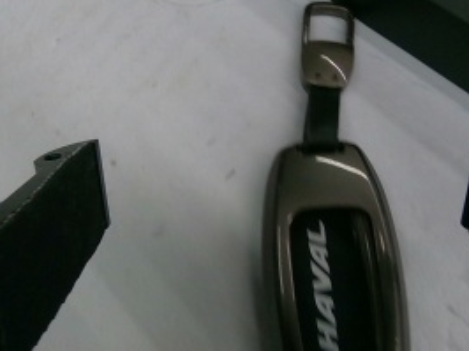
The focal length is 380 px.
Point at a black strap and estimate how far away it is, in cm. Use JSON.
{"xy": [321, 115], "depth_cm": 13.6}
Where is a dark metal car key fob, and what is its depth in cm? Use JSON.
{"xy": [332, 267], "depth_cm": 11.4}
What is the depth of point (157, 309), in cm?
12.5
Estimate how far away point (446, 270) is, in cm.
12.5
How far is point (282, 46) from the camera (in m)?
0.159
